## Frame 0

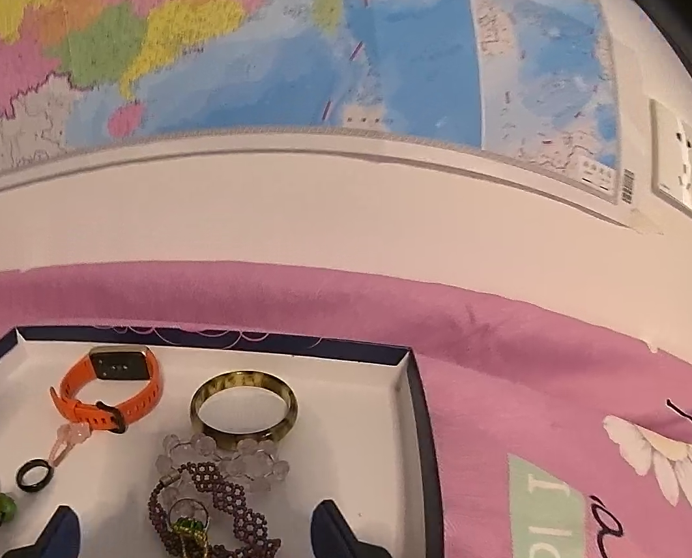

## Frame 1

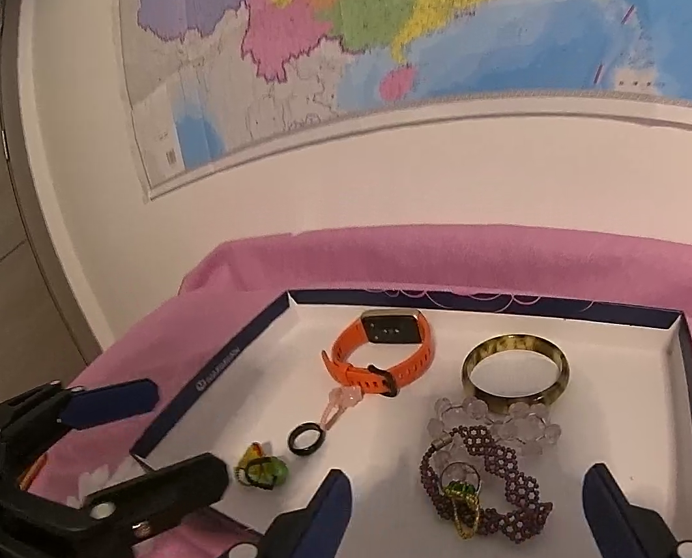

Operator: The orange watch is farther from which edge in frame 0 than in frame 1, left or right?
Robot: Right
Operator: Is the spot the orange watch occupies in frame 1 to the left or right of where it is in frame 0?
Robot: Right
